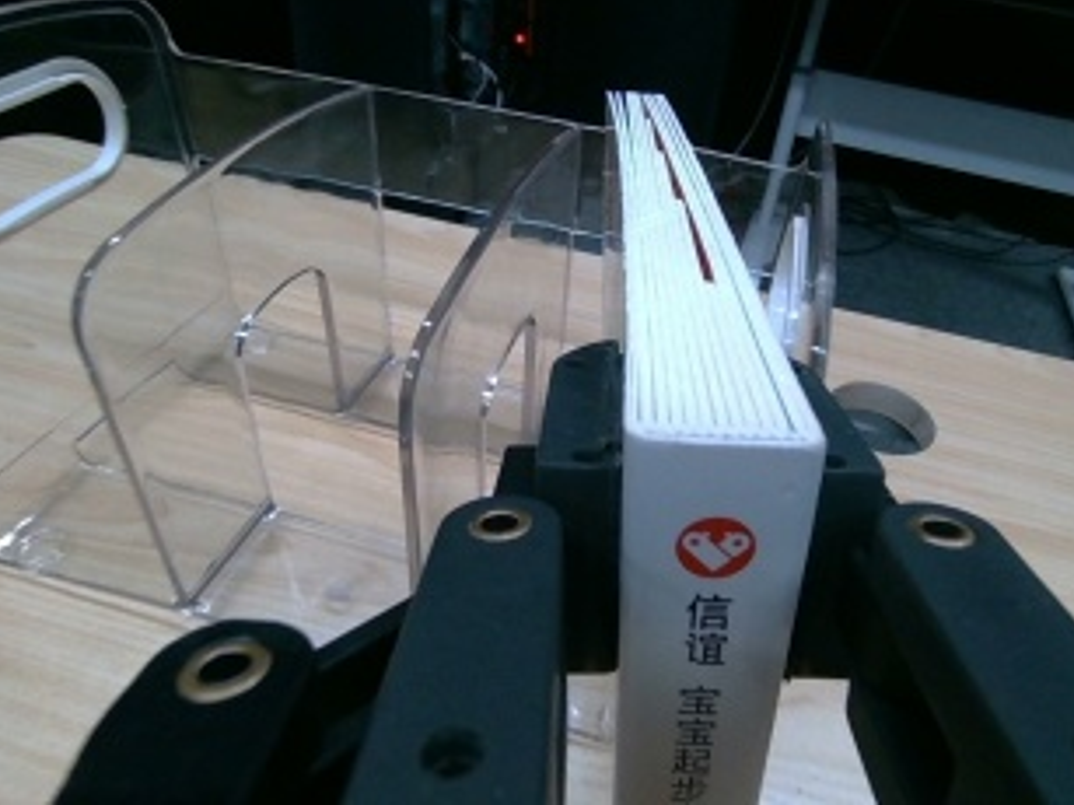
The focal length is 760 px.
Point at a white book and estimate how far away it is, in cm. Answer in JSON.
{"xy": [722, 435], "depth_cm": 7.1}
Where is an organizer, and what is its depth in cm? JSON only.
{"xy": [243, 274], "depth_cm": 22.4}
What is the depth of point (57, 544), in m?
0.26
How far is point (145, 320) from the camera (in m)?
0.19
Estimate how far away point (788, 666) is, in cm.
8.5
